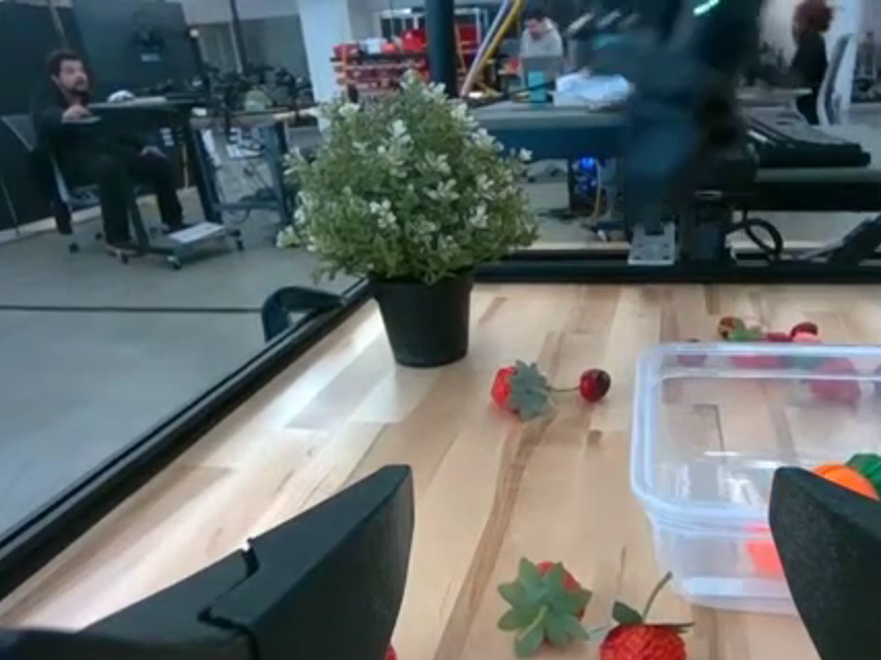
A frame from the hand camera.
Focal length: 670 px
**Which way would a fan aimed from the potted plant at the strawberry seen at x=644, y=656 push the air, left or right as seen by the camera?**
right

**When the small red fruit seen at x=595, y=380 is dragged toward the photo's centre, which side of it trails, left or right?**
right

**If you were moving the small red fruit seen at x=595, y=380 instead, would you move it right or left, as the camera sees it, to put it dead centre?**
left

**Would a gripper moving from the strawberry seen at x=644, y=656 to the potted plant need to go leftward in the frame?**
yes

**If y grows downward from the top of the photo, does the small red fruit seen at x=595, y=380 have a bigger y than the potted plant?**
yes

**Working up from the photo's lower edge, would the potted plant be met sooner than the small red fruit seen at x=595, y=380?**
no

